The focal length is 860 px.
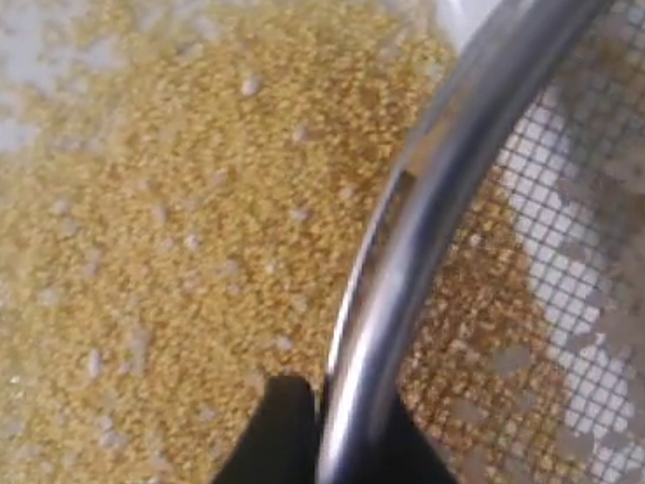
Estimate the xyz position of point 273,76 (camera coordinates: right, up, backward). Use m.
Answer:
(-0.010, 0.034, -0.175)

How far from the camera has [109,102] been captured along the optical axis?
0.570 ft

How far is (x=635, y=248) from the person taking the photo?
0.641 ft

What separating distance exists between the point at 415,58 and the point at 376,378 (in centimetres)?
10.7

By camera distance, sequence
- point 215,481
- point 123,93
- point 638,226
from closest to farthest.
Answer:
point 215,481
point 123,93
point 638,226

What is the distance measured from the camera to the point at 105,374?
0.181 m

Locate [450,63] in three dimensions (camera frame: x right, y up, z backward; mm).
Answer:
(27, 38, -181)

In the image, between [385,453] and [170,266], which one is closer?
[385,453]

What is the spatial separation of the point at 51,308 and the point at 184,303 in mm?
27

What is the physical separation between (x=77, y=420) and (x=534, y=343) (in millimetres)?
100

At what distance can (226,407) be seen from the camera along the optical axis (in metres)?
0.185

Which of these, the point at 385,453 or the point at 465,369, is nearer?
the point at 385,453

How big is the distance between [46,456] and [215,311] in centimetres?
4.7

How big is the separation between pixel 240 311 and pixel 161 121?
43 millimetres

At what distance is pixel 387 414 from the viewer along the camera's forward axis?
91mm

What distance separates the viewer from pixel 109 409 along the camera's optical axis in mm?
182

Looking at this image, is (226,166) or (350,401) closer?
(350,401)

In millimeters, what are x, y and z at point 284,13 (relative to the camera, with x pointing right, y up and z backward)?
(-8, 47, -176)

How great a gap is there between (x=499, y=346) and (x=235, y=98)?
0.259 ft

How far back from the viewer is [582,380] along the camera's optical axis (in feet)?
0.641

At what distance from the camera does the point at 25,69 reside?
0.562ft

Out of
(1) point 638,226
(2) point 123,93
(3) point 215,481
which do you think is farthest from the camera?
(1) point 638,226

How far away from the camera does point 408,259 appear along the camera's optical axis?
0.285 ft
